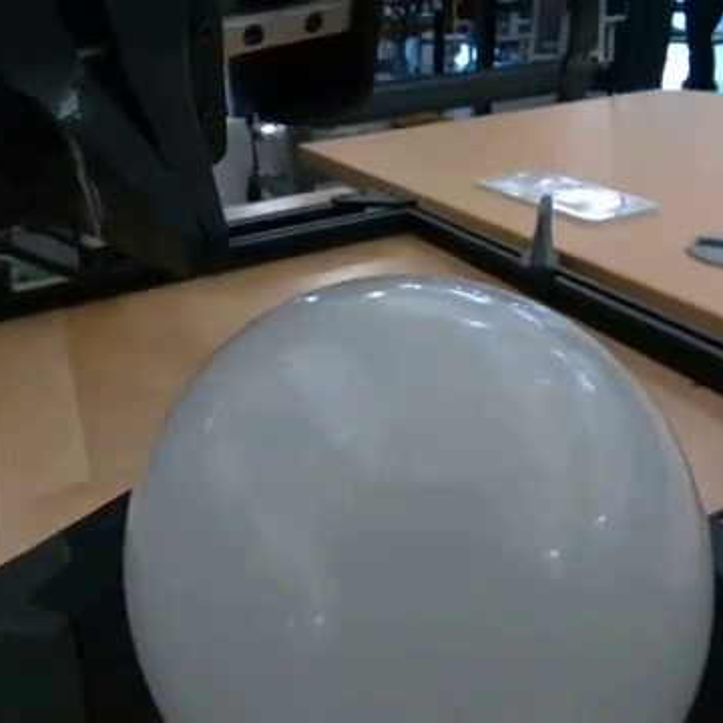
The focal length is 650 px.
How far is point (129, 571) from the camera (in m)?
0.068
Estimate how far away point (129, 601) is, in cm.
7.1
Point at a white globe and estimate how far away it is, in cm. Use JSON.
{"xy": [418, 549], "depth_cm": 6.0}
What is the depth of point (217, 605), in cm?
6.2
